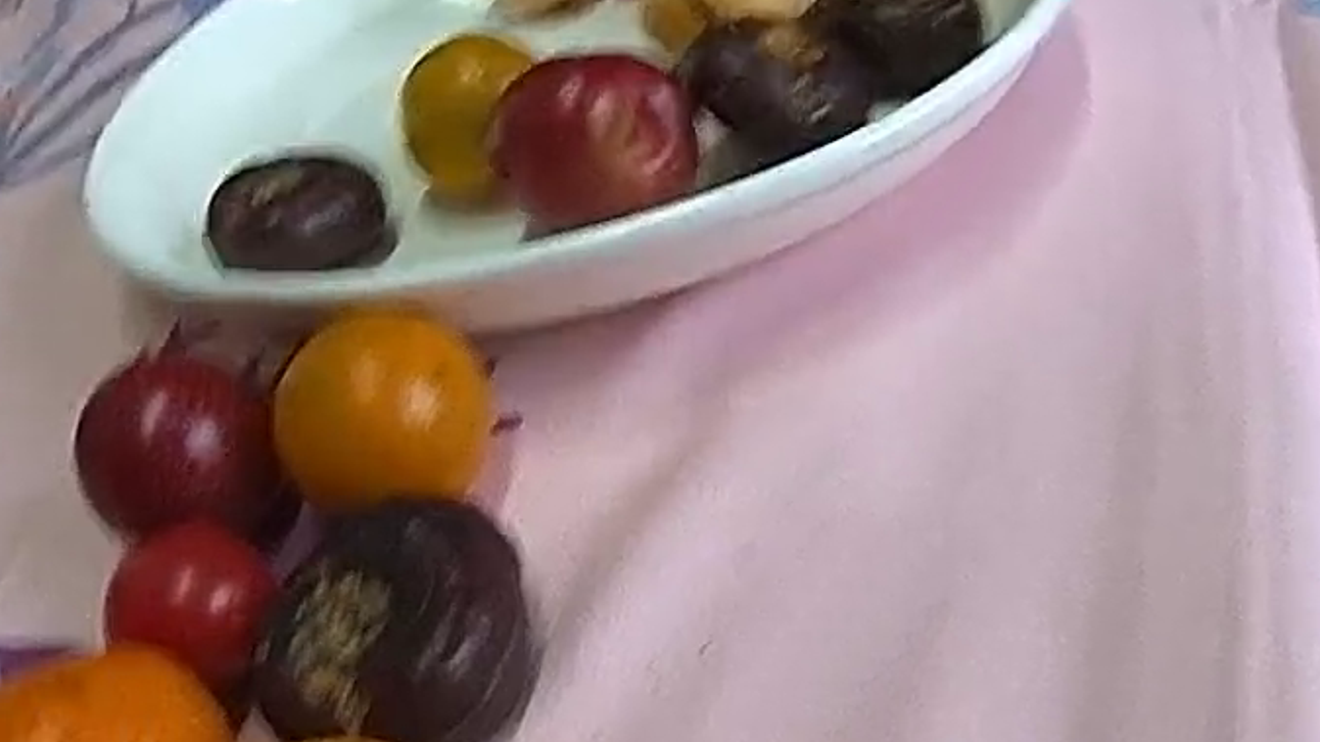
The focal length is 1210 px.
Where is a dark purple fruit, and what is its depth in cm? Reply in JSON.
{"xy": [402, 631], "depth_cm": 17.1}
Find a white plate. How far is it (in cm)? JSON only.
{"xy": [304, 57], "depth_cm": 35.9}
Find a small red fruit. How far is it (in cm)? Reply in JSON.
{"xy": [196, 596], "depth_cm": 18.4}
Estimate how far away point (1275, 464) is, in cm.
16.2
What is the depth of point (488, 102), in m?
0.248
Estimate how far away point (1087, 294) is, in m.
0.202
